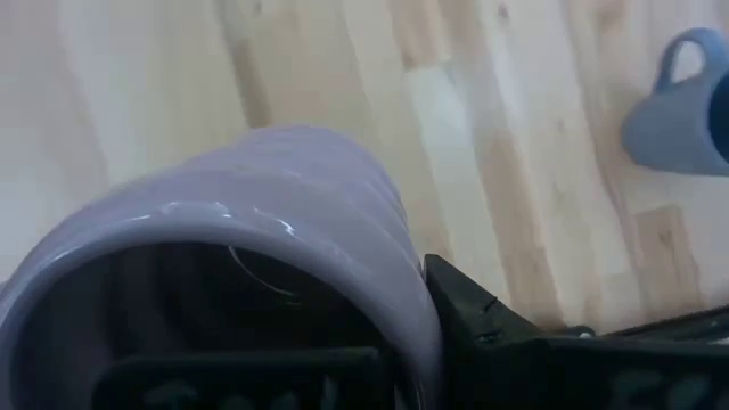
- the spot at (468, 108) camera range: 14 inches
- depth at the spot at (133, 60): 14 inches
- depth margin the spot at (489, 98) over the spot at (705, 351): 12 inches
